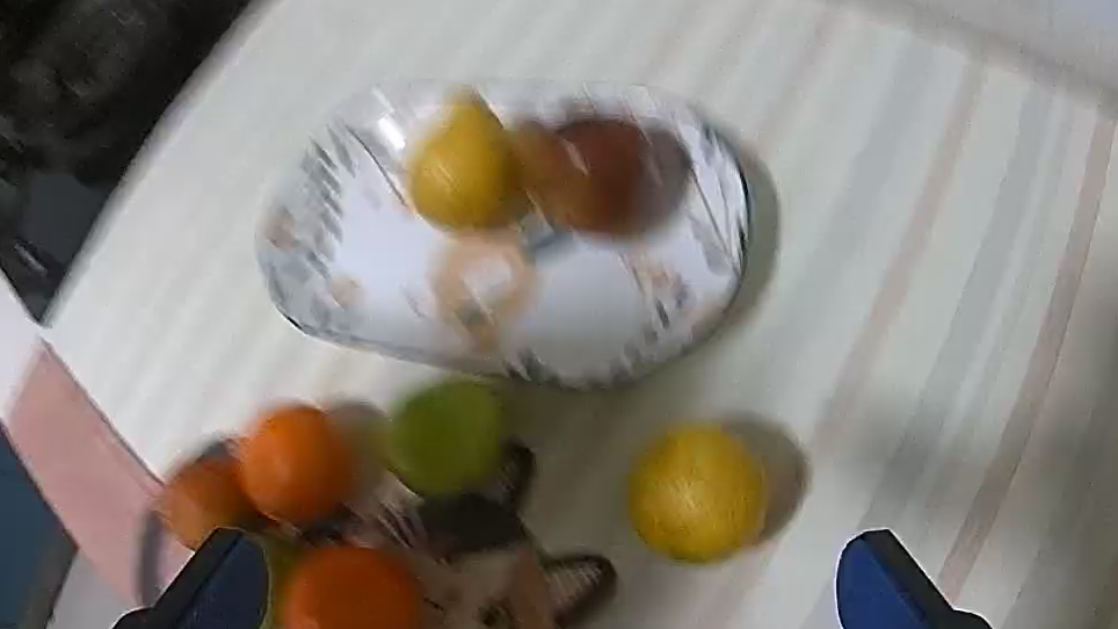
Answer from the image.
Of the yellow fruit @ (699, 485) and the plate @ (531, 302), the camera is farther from the plate.
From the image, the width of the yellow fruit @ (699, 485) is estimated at 5.5 centimeters.
